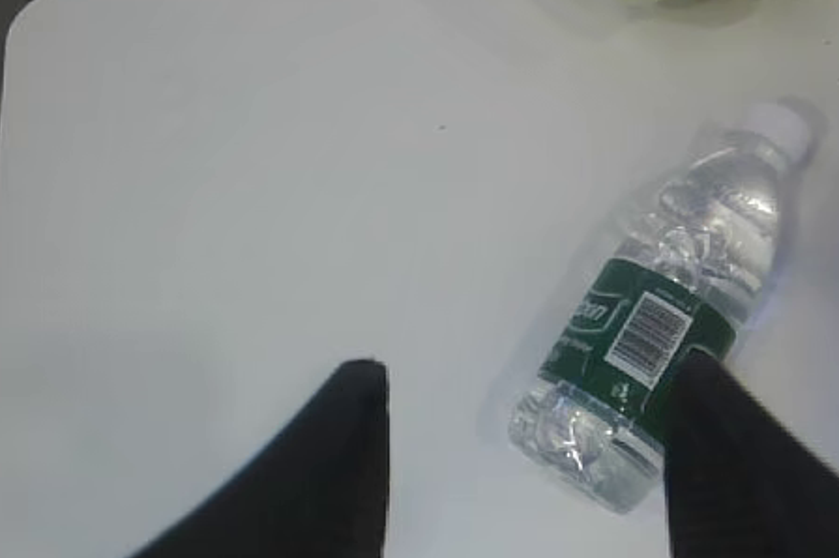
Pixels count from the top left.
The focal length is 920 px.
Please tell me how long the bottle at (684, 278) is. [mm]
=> about 177 mm
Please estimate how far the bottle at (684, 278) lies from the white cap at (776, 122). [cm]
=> about 8.3 cm
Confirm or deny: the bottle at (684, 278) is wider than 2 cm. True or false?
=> true
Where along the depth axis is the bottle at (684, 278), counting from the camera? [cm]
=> about 35.4 cm
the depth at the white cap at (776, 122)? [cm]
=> about 38.8 cm
